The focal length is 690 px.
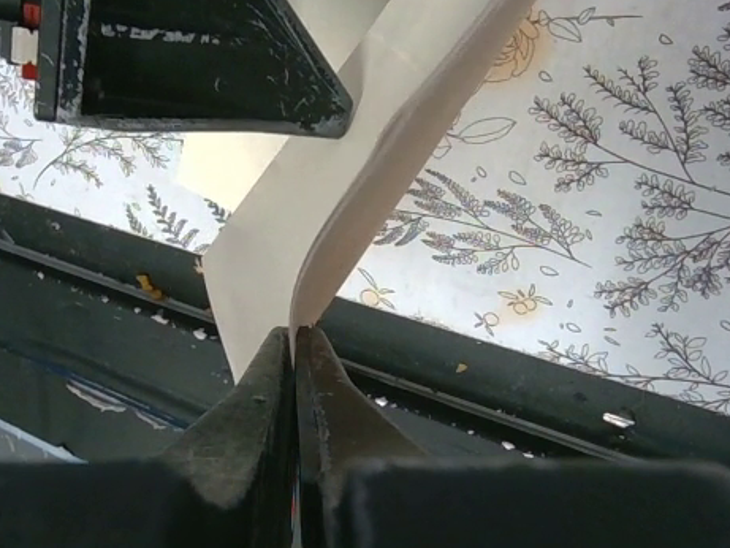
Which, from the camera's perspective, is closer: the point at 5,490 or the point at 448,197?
the point at 5,490

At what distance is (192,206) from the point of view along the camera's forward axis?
32.0 centimetres

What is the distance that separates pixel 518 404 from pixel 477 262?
0.065 meters

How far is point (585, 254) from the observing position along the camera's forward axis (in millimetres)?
255

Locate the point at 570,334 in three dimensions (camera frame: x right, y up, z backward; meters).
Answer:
(0.077, -0.023, -0.268)

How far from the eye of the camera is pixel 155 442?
0.381 m

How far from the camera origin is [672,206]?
0.784ft

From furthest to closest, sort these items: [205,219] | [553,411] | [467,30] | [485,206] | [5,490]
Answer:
[205,219]
[553,411]
[485,206]
[467,30]
[5,490]

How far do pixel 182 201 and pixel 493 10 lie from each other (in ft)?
0.571

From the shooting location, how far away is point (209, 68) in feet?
0.572

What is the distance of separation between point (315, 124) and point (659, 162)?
11.8cm

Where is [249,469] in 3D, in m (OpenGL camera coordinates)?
(-0.013, -0.021, -0.074)

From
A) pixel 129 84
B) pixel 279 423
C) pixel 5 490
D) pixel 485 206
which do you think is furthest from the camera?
pixel 485 206

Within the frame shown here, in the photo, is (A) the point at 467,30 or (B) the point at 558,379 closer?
(A) the point at 467,30

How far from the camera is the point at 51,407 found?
0.411 metres

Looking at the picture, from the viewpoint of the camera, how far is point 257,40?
0.577ft

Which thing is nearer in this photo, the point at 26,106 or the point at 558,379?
the point at 558,379

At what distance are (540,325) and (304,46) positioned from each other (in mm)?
146

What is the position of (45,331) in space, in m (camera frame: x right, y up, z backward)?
(-0.192, -0.035, -0.395)

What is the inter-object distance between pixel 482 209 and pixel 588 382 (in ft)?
0.261

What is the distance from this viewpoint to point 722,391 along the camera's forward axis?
25.3 centimetres

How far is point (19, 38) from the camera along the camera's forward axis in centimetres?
16.3

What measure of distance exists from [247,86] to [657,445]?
20.6 centimetres
